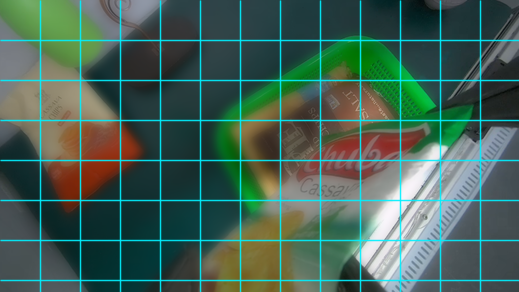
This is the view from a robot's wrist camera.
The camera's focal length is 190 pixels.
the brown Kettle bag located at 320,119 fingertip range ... 10.6 in
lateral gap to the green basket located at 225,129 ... Left 2.8 in
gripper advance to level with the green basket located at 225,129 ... 10.5 in
